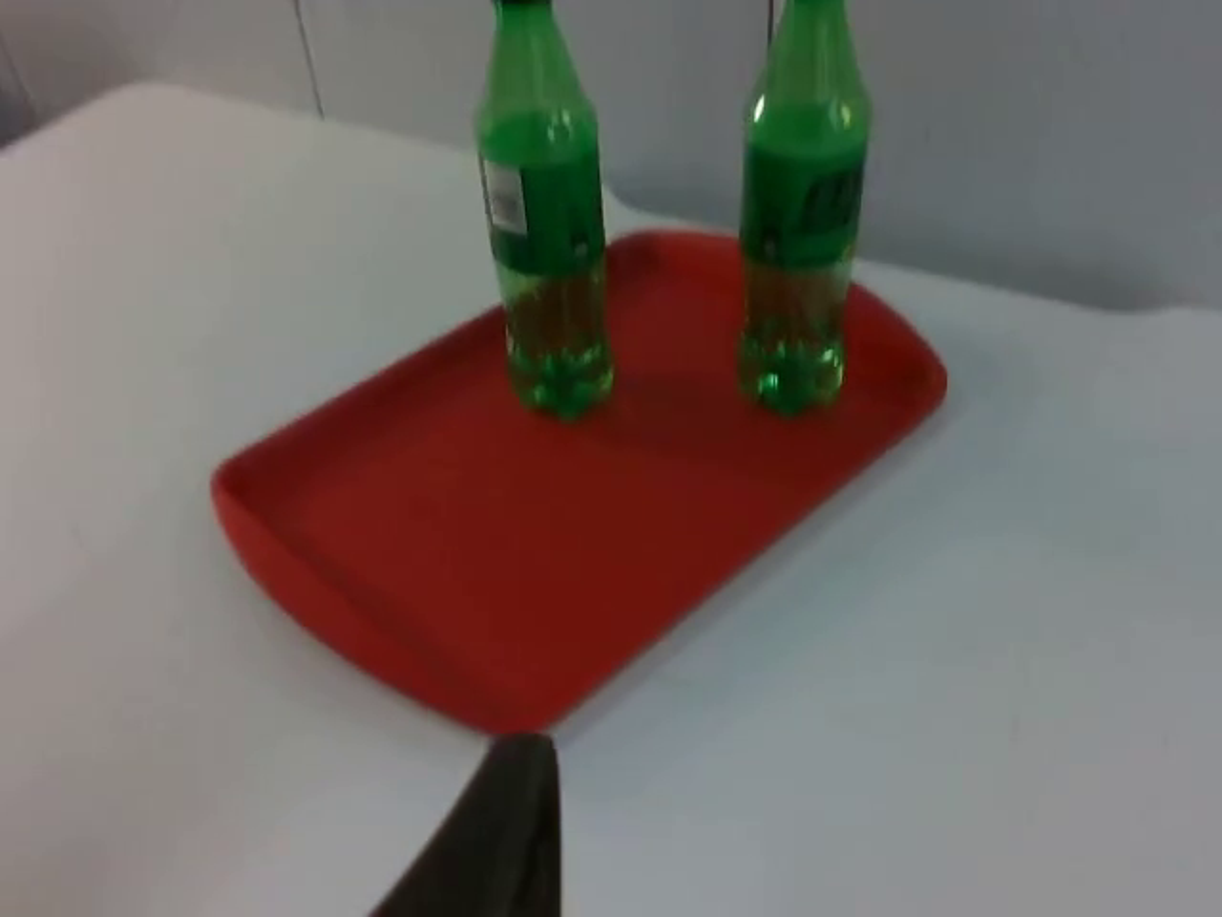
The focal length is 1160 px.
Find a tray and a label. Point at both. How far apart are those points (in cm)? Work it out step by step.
Tray: at (489, 553), depth: about 59.3 cm
Label: at (545, 209), depth: about 57.6 cm
Gap in the image plane: about 17.4 cm
Depth gap = 59.3 - 57.6 = 1.7 cm
Distance = sqrt(gap in the image plane^2 + depth gap^2) = sqrt(17.4^2 + 1.7^2) = 17.5 cm
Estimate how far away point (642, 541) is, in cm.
59.3
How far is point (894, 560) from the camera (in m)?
0.58
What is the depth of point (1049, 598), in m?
0.56
